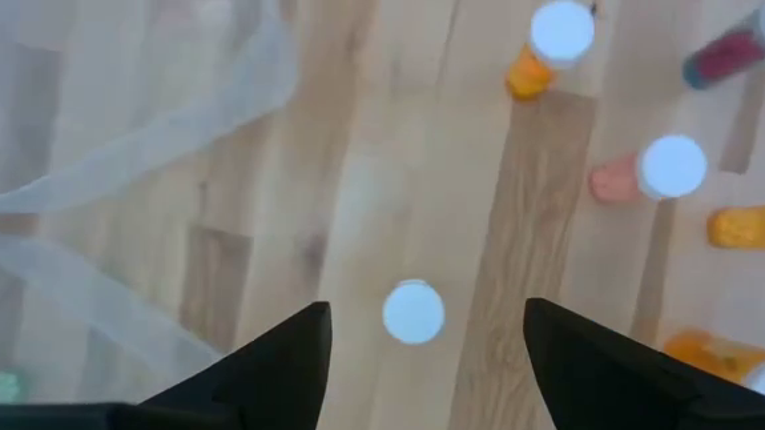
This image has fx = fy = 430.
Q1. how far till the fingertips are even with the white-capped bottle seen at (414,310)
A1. 6.2cm along the approach axis.

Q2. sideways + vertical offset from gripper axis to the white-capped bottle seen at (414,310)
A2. Move the gripper 0.1cm right and 3.2cm down.

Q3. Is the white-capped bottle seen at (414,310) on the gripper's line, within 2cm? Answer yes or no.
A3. no

